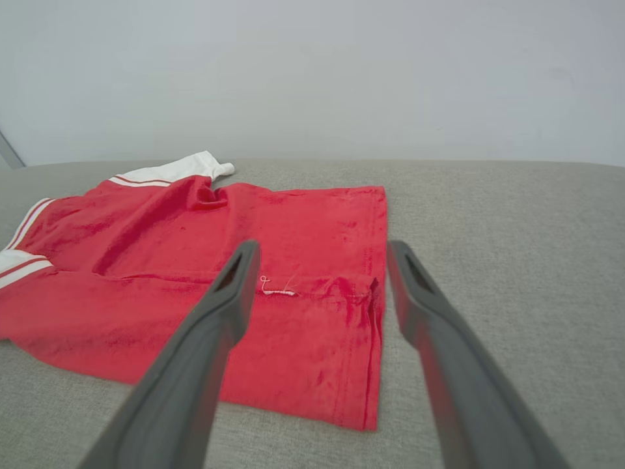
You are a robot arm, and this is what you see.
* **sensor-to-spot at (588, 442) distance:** 16.3 centimetres
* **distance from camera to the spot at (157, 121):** 66.1 centimetres
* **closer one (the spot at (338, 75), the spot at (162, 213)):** The spot at (162, 213)
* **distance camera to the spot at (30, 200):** 44.5 centimetres
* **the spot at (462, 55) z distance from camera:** 47.1 centimetres
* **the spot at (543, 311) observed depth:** 22.3 centimetres
